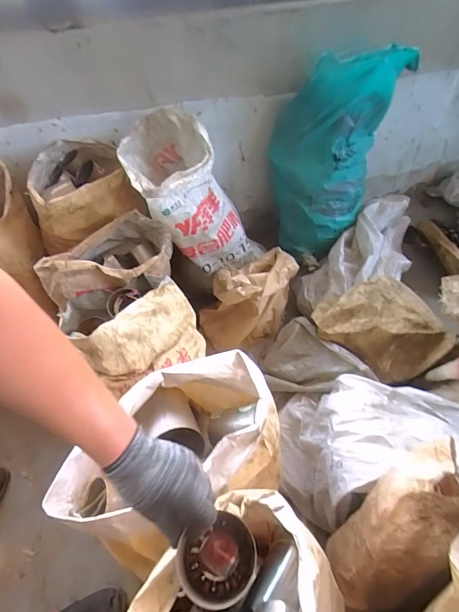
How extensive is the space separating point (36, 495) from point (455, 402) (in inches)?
50.94

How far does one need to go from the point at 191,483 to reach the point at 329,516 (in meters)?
0.683

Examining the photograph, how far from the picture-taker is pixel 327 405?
95.6 centimetres

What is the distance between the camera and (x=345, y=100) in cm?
114.6

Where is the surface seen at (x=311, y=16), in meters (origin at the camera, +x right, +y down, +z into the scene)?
(0.261, -0.914, 1.099)

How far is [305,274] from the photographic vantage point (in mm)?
1553

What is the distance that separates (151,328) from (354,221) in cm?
108.4

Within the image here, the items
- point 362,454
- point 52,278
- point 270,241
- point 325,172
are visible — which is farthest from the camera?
point 270,241

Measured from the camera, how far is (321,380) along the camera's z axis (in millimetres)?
1110

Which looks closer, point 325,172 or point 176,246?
point 176,246

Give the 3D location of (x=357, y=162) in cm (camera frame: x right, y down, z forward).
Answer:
(48.8, -54.6, 132.8)

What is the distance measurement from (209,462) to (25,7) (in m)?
1.234

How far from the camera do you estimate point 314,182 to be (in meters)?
1.346

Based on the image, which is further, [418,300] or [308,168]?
[308,168]

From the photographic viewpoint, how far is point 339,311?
112.1 cm

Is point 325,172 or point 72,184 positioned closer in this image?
point 72,184

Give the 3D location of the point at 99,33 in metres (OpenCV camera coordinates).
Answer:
(-0.360, -0.756, 0.964)

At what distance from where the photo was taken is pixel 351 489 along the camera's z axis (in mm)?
808

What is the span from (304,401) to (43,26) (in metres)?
1.329

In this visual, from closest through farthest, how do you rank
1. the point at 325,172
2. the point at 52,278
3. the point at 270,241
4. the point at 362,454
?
the point at 362,454, the point at 52,278, the point at 325,172, the point at 270,241

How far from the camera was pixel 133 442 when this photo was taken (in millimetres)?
405

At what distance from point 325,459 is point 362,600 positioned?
0.282 meters

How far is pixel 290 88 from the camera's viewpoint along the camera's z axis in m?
1.305
